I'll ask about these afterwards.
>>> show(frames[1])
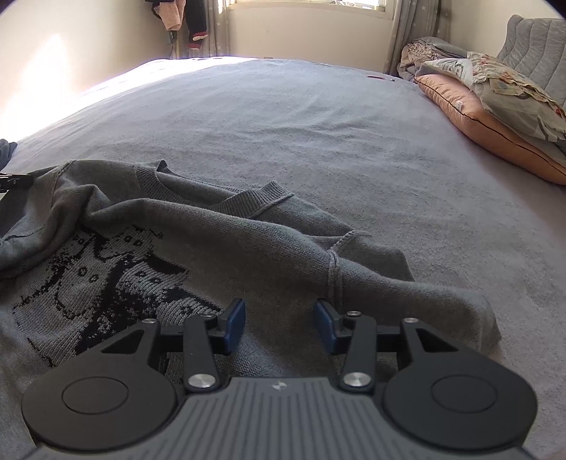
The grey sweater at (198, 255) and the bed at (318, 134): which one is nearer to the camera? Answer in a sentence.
The grey sweater is nearer the lens.
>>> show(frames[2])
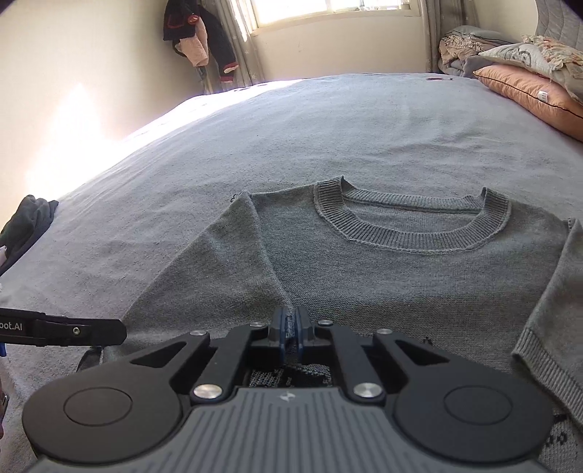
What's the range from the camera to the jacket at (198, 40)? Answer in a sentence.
I'd estimate 1.693 m.
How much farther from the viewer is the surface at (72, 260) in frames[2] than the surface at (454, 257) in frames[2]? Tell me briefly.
Roughly 0.139 m.
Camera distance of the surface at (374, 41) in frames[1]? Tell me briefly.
Around 1.648 m.
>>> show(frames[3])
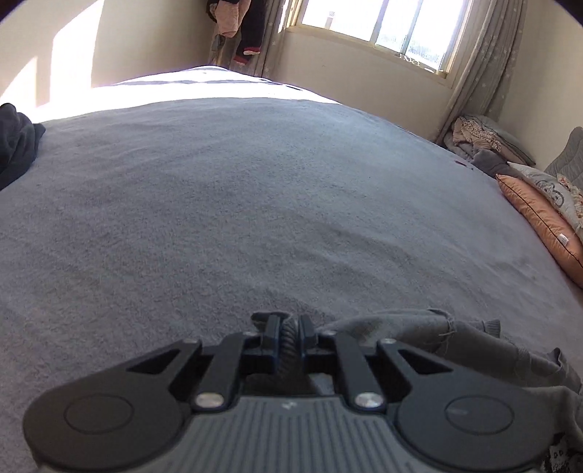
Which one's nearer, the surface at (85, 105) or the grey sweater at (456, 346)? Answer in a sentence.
The grey sweater at (456, 346) is closest.
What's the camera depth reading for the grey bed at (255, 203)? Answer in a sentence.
The camera is 0.308 m from the grey bed at (255, 203).
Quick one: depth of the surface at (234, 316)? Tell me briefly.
Roughly 0.186 m.
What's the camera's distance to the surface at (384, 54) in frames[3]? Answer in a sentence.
The depth is 1.846 m.
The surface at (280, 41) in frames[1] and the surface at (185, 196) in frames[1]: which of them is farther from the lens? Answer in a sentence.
The farther one is the surface at (280, 41) in frames[1].
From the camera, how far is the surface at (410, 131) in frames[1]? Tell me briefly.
Depth: 0.470 m.
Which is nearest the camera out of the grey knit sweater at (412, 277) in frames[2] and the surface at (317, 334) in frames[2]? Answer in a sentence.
The surface at (317, 334) in frames[2] is the nearer one.
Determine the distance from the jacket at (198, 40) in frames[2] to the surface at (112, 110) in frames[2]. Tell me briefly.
About 0.931 m, straight-line.
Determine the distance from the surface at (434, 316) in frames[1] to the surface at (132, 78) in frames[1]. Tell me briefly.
About 1.519 m, straight-line.
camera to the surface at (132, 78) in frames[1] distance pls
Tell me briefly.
About 1.023 m from the camera.
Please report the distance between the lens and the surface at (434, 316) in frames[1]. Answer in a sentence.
It's 0.133 m away.
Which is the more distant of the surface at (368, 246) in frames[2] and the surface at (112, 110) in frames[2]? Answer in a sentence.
I think the surface at (112, 110) in frames[2].
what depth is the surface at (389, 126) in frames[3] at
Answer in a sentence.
Its depth is about 1.111 m.
